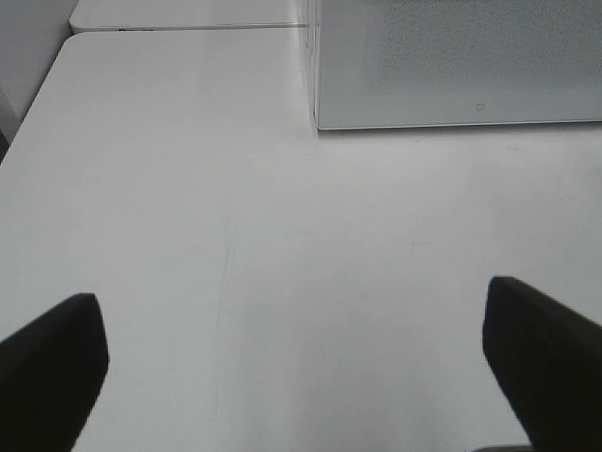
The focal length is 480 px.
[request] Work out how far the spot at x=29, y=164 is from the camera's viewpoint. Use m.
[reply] Somewhere near 0.509 metres.
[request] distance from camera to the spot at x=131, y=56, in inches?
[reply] Close to 24.8 inches.
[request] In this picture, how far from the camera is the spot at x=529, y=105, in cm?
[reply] 49.8 centimetres from the camera.
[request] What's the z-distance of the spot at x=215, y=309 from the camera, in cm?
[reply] That's 39.9 centimetres.
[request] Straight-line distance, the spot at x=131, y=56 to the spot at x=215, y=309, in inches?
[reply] Close to 15.9 inches.
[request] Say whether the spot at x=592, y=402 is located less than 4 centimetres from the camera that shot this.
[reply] No.
